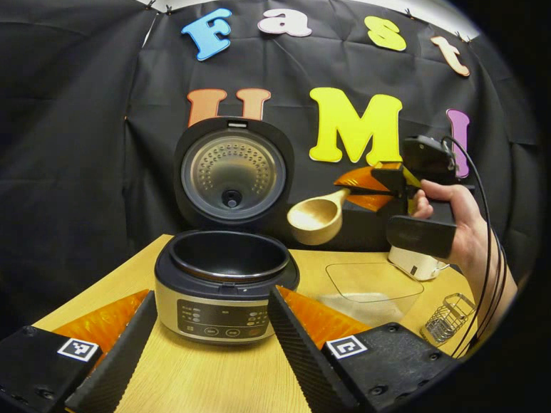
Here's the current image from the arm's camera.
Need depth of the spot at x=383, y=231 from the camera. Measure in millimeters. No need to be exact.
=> about 746 millimetres
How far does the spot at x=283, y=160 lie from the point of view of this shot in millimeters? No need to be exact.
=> about 375 millimetres
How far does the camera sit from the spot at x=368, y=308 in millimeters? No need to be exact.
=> about 418 millimetres
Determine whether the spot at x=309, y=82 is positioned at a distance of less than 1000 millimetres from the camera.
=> yes
